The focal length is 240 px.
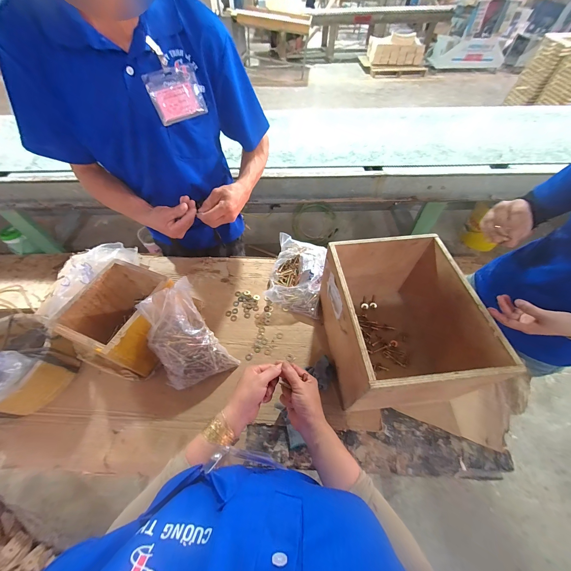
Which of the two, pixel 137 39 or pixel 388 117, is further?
pixel 388 117

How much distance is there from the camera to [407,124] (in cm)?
201.5

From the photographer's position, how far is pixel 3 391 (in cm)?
51.2

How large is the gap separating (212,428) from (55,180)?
2.027 metres

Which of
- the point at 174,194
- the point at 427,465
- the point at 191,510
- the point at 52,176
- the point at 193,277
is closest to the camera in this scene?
the point at 191,510

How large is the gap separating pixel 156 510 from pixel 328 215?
2083mm

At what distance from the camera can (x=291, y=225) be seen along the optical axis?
2.142 metres

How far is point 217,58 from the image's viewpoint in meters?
0.527

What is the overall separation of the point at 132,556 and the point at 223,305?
602 millimetres

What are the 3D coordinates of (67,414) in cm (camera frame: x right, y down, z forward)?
(-54.7, 32.4, 61.0)

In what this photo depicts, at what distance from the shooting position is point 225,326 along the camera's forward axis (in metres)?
0.716

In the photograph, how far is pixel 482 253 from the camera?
82.96 inches

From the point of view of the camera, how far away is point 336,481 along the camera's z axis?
365mm

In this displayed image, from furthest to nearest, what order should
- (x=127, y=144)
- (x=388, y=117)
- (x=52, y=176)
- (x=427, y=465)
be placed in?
(x=388, y=117), (x=52, y=176), (x=127, y=144), (x=427, y=465)

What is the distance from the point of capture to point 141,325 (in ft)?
1.829

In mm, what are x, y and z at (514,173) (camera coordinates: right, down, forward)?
(1362, -664, 1446)

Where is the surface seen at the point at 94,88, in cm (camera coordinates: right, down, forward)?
(-39.2, -40.6, 50.0)

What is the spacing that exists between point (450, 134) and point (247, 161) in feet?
6.429

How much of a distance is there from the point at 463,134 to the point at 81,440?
2.665 m

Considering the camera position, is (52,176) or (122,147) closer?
(122,147)

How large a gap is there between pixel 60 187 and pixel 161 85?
169.7cm

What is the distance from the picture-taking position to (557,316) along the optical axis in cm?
47.7
